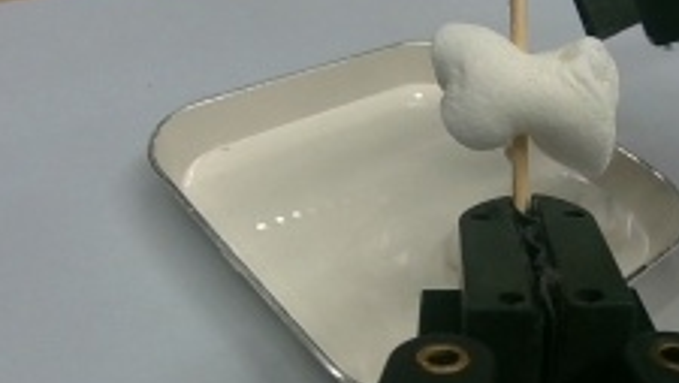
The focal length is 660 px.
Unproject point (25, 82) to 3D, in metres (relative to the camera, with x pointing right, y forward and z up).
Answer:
(-0.123, 0.292, 0.043)

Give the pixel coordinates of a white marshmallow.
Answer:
(529, 98)

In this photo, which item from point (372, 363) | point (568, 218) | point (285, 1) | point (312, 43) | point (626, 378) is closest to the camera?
point (626, 378)

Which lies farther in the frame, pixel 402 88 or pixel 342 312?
pixel 402 88

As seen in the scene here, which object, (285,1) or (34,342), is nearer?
(34,342)

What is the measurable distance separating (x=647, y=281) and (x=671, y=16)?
0.125m

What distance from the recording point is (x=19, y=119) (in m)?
0.274

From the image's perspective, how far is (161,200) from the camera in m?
0.242

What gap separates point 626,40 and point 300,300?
0.259m

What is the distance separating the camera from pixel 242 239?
0.226 metres

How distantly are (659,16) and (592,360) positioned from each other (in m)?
0.081

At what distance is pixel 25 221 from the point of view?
231 mm

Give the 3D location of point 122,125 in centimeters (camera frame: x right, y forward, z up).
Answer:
(-8.2, 27.4, 2.5)

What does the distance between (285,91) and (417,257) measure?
0.302 feet

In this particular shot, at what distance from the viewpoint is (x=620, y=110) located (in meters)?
0.301

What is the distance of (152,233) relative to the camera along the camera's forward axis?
22.9 centimetres

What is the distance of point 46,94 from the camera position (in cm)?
28.6

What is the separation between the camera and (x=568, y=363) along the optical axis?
75 mm
